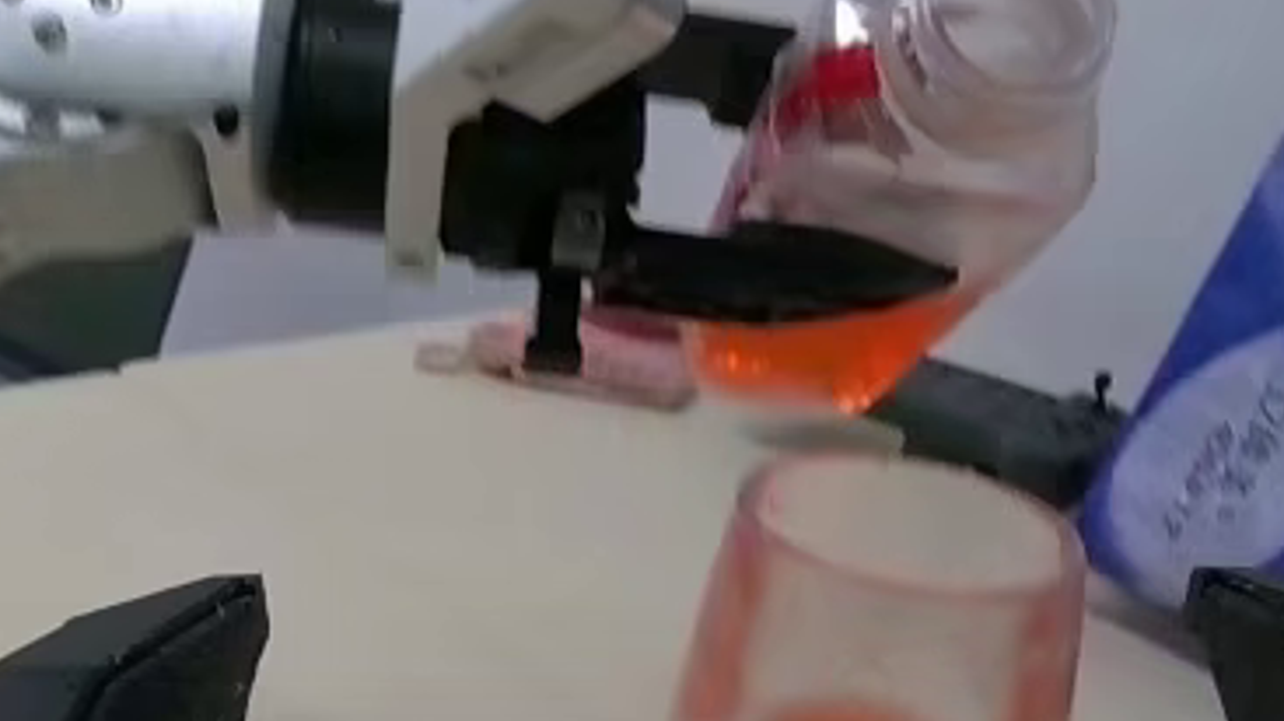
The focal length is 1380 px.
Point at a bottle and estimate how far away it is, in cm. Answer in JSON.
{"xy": [932, 106], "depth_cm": 23.6}
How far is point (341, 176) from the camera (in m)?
0.258
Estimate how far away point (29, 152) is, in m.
0.241
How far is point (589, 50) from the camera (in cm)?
21.2
